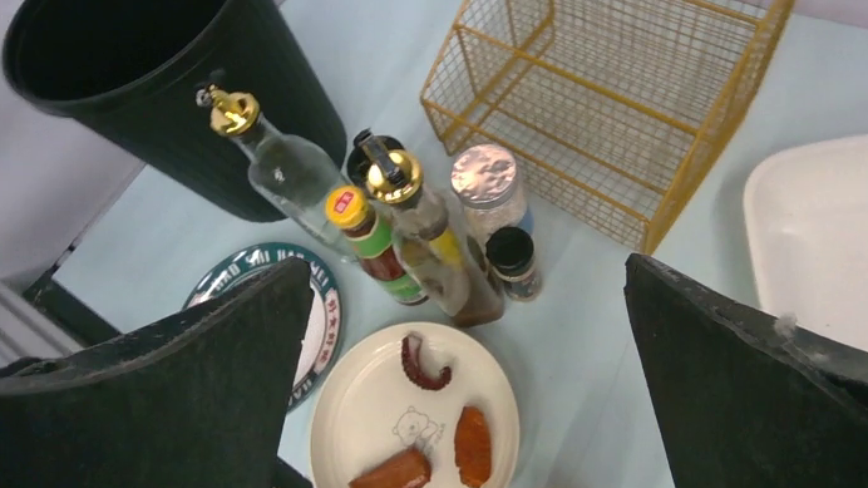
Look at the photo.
Which one's closer to my fingers, the bottle located at [292, 172] or the cap located at [348, 207]?
the cap
Which side would I find the gold pourer located at [236, 109] on relative to my fingers, left or right?
left
how far ahead along the gripper direction is the gold pourer located at [236, 109]
In cm, please.
21.0 cm
Looking at the image, is the black-lidded jar located at [509, 245] situated on the gripper's left or right?
right
